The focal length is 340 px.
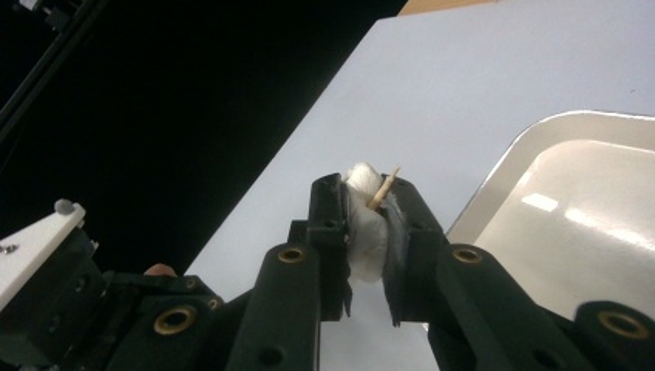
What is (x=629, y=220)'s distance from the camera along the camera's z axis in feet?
0.52

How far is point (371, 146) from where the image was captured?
339 millimetres

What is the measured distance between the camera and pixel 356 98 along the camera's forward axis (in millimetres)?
413

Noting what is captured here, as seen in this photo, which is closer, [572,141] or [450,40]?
[572,141]

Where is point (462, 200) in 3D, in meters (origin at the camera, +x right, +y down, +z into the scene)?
(0.094, 0.010, 0.232)

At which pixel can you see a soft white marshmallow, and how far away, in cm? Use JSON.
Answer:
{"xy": [365, 224], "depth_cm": 9.2}

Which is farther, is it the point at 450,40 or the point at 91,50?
the point at 91,50

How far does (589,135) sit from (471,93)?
10.7 centimetres

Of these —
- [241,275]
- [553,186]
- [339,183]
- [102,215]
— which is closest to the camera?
[339,183]

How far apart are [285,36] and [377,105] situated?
64.4 cm

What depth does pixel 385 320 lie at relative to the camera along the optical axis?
224mm

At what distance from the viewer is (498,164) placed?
8.05 inches

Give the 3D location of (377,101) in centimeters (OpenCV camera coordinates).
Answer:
(5.7, -9.3, 37.5)

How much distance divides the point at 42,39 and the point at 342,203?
1.05 m

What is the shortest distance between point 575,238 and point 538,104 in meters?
0.10

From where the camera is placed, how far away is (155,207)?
1.01m

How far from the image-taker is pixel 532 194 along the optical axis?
199 mm

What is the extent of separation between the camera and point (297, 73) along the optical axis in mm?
949
